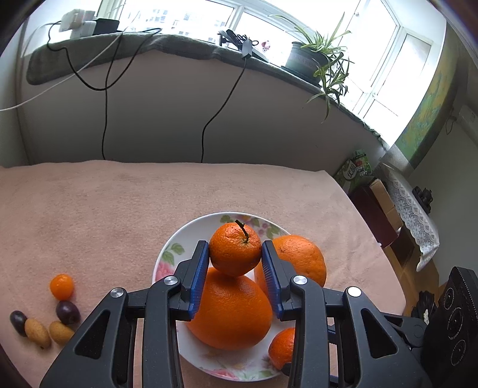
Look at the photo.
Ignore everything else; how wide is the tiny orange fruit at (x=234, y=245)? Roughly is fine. approx. 34 mm
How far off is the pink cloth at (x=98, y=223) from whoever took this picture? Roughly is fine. approx. 167 mm
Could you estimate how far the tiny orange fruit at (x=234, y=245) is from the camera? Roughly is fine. approx. 110 mm
